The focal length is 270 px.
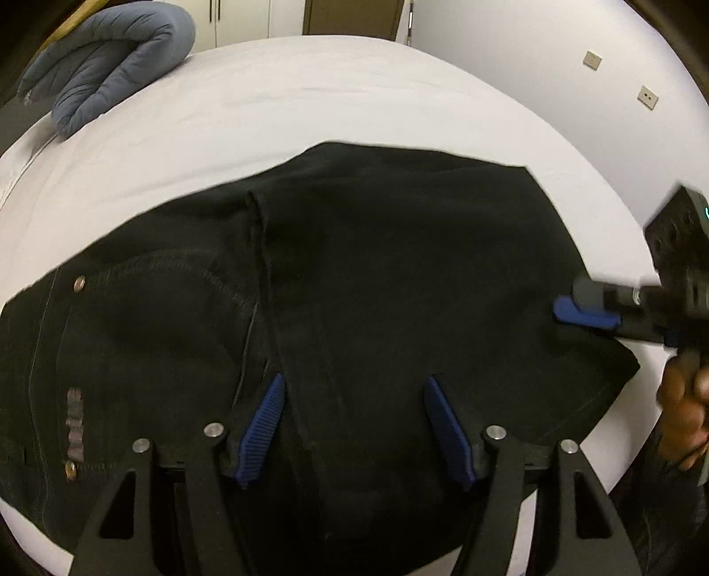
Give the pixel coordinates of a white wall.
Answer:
[576, 89]

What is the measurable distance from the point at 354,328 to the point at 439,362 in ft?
0.15

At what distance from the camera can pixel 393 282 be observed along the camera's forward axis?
0.15 m

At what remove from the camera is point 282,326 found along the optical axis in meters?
0.13

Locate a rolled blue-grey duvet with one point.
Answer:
(111, 58)

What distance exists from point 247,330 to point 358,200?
0.354 feet

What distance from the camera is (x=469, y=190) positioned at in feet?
0.61

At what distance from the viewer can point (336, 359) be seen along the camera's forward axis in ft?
0.42

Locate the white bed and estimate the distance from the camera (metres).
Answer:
[266,111], 0.276 metres

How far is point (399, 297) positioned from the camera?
0.14m

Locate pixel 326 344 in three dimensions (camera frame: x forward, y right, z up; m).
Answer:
(0.130, -0.013, -0.019)

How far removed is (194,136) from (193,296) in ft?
0.80

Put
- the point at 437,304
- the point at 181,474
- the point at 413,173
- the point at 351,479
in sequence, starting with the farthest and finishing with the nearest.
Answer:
1. the point at 413,173
2. the point at 437,304
3. the point at 351,479
4. the point at 181,474

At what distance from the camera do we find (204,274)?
14.7 cm

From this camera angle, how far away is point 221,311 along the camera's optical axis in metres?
0.14

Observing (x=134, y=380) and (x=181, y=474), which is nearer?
(x=181, y=474)

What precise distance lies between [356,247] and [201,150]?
0.22 m

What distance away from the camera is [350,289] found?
145mm

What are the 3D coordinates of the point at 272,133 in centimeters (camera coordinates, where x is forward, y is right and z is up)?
(24.5, -8.9, 18.9)

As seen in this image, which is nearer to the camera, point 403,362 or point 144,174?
point 403,362
